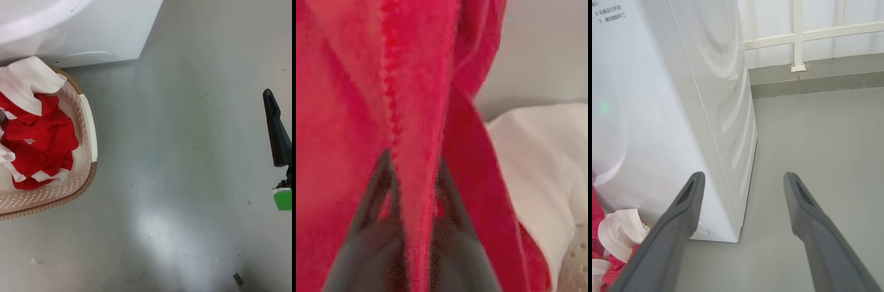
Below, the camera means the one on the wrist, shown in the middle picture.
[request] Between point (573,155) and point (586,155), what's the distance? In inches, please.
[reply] Approximately 0.3 inches.
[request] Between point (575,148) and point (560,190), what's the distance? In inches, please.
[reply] Approximately 0.9 inches.
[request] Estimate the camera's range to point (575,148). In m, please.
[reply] Approximately 0.247 metres.
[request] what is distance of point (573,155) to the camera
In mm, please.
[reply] Approximately 248 millimetres.
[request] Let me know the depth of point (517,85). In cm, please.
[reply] Approximately 23.6 centimetres.
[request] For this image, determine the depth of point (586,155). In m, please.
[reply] Approximately 0.246 metres.
